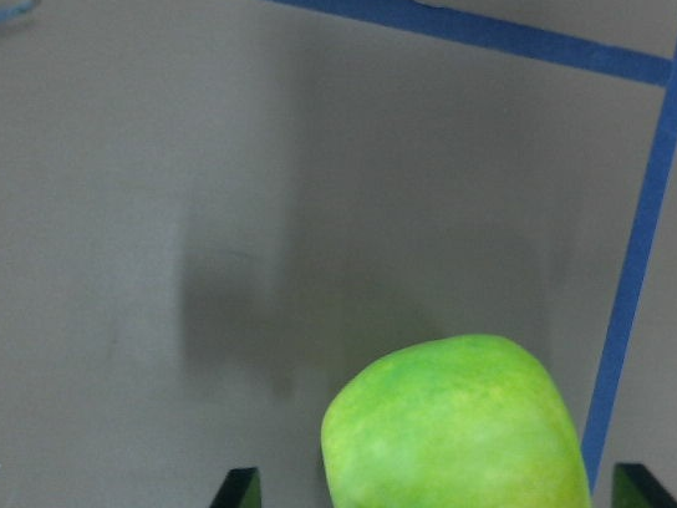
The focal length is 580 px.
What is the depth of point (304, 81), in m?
0.18
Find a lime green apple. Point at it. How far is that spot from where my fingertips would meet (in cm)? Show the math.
Where the fingertips would meet: pixel (432, 478), depth ≈ 16.0 cm
Lime green apple: pixel (449, 442), depth ≈ 14.5 cm
Forward = object depth − fingertip depth = 14.5 − 16.0 = -1.5 cm
Right of the fingertips ≈ 0.3 cm
Down from the fingertips ≈ -1.5 cm
Straight-line distance = √(forward² + right² + down²) = √((-1.5)² + 0.3² + (-1.5)²) = 2.1 cm
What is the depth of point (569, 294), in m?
0.22
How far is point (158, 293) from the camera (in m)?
0.19
